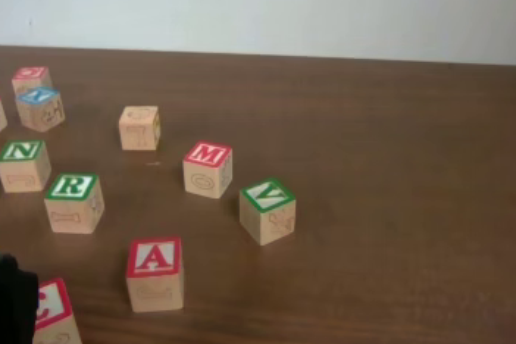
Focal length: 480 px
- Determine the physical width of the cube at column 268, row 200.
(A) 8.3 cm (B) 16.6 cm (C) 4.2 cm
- C
